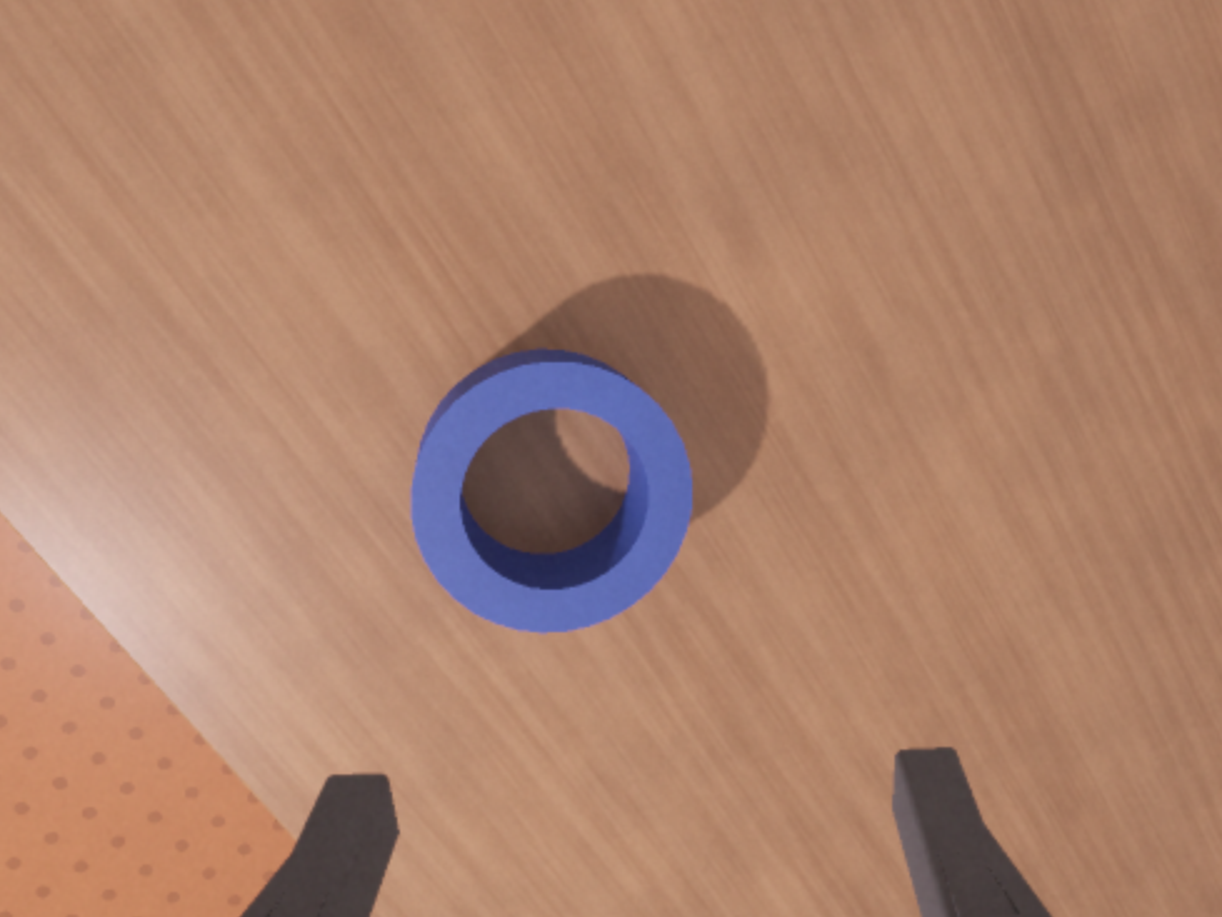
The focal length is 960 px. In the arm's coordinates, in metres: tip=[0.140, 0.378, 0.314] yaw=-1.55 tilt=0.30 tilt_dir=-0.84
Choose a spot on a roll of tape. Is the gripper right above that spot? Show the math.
Roll of tape: pixel (576, 570)
Spot straight below the gripper: (523, 428)
Offset right in the image ≈ 0.017 m
Offset up in the image ≈ -0.058 m
Image right, in the arm's axes = (cos(yaw), sin(yaw)) = (cos(-1.55), sin(-1.55)) = (0.021, -1.000)
Image up, in the arm's axes = (-sin(yaw), cos(yaw)) = (1.000, 0.021)
Move = offset right × image right + offset up × image up = 0.017 × (0.021, -1.000) + (-0.058) × (1.000, 0.021) = (-0.058, -0.018) m
Target = tip + move = (0.140, 0.378) + (-0.058, -0.018) = (0.082, 0.360) m
Distance to move = √((-0.058)² + (-0.018)²) = 0.061 m
Lined up (within 0.02 m)? 0.061 ≥ 0.02, so no
